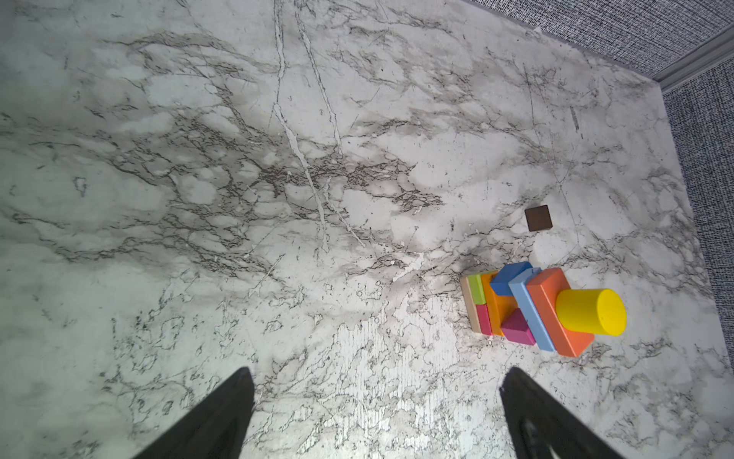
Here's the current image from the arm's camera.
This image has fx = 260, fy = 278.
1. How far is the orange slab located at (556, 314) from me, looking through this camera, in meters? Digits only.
0.203
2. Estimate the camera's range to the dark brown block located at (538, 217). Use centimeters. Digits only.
34.8
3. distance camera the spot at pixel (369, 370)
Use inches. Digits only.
9.8
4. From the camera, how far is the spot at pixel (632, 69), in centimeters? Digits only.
56.6
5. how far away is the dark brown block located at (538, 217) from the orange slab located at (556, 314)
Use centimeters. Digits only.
18.2
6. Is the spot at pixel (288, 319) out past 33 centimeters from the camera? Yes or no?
no
